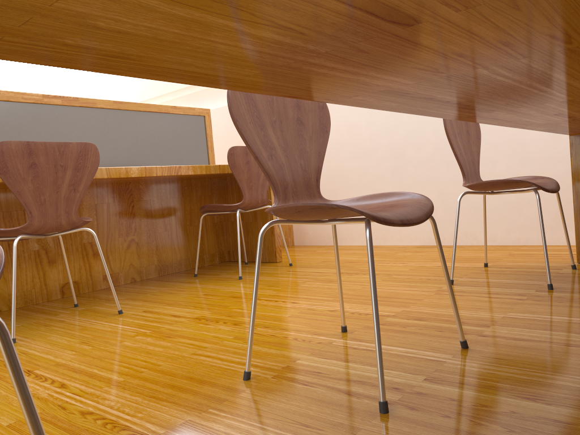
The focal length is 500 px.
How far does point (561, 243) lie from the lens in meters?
2.75

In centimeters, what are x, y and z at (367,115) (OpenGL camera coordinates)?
(53, 70, -344)

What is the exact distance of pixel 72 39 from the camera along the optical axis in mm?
392

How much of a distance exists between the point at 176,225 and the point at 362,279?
1300 millimetres

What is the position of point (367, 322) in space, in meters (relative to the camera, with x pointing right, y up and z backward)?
(0.24, -0.33, -1.56)

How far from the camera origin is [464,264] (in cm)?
242

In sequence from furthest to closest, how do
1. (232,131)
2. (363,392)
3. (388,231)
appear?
(232,131), (388,231), (363,392)

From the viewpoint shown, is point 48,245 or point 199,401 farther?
point 48,245

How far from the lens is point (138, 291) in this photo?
2484 millimetres

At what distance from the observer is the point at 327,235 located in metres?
3.75

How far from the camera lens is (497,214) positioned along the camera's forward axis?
116 inches

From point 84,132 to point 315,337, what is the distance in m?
1.87

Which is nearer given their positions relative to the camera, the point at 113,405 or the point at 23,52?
the point at 23,52

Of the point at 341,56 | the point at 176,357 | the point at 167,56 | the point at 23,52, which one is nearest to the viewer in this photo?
the point at 23,52

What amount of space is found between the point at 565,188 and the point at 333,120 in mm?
1582

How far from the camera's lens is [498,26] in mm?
461

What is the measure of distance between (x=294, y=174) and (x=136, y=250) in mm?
1814

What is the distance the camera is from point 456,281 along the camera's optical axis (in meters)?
2.05

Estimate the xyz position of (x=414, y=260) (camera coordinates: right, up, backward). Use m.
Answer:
(0.66, -0.23, -2.67)

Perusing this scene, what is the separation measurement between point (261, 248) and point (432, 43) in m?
0.75

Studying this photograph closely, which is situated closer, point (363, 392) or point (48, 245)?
point (363, 392)

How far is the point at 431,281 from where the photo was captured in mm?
2099

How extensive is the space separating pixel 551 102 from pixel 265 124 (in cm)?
63
